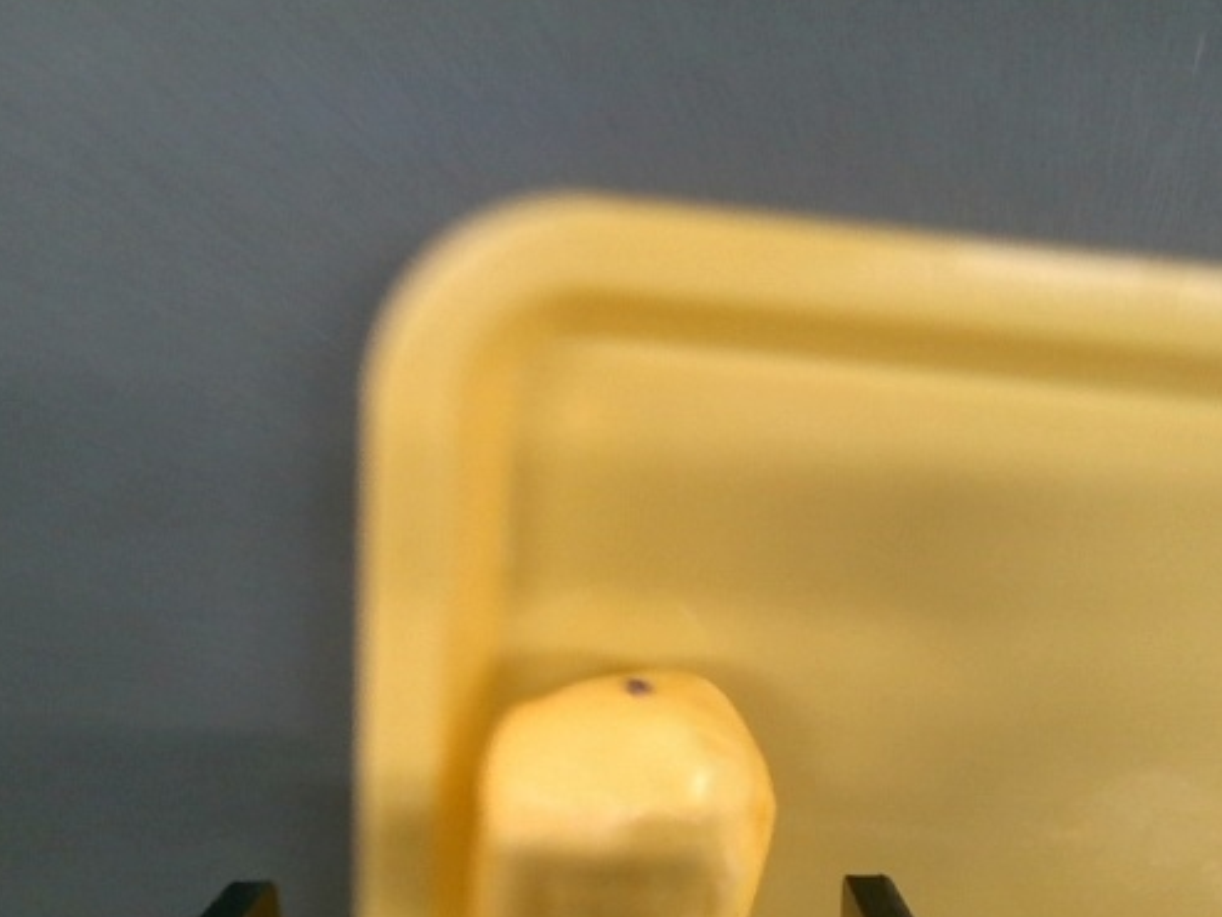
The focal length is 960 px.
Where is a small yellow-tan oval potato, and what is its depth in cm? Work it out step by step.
Pixel: (625, 863)
Edge pixels: (473, 866), (757, 892)
Span in pixels = √((757 − 473)² + (892 − 866)²) = 285 px
True span ≈ 5.5 cm
Distance from the camera = focal length × true span ÷ span in pixels = 960 × 5.5 ÷ 285 = 18.5 cm
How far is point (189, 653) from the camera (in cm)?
20.9
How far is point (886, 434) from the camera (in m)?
0.203
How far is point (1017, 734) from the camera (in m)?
0.226
